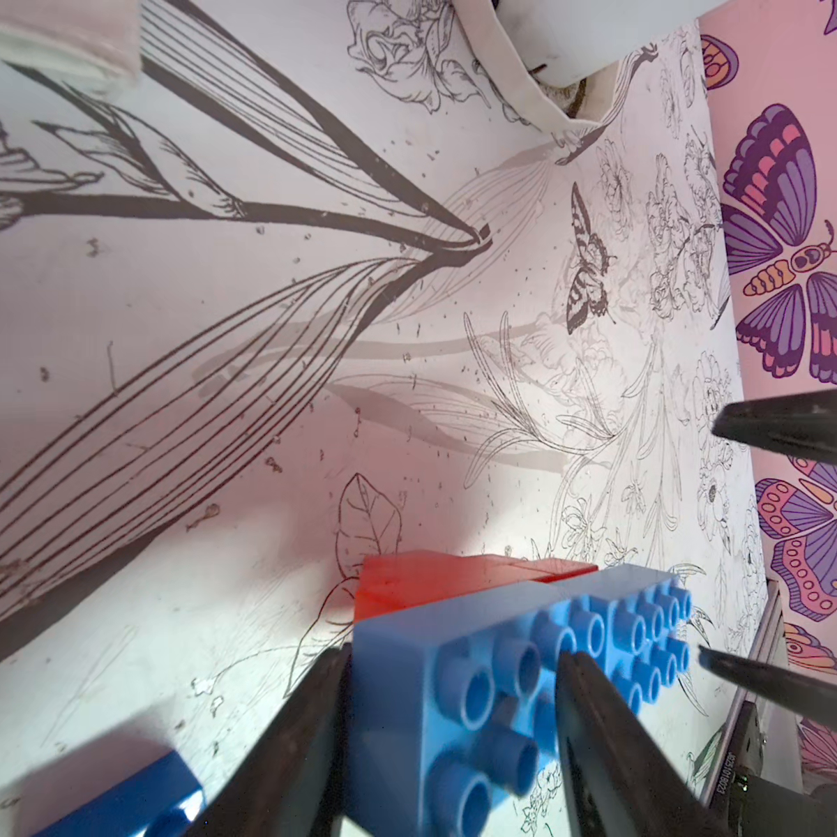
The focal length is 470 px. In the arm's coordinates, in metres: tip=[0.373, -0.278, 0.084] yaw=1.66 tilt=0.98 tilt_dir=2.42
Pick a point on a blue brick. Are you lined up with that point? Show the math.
Blue brick: pixel (451, 713)
Where the gripper would land if lowered vertically: (460, 676)
Error right in the image ≈ -0.017 m
Error up in the image ≈ 0.003 m
Image right, in the arm's axes = (cos(yaw), sin(yaw)) = (cos(1.66), sin(1.66)) = (-0.089, 0.996)
Image up, in the arm's axes = (-sin(yaw), cos(yaw)) = (-0.996, -0.089)
Move = error right · image right + error up · image up = -0.017 · (-0.089, 0.996) + 0.003 · (-0.996, -0.089) = (-0.001, -0.017) m
Goal = tip + move = (0.373, -0.278) + (-0.001, -0.017) = (0.372, -0.295) m
Length of the move = √((-0.001)² + (-0.017)²) = 0.017 m
Lined up (within 0.02 m)? 0.017 < 0.02, so yes
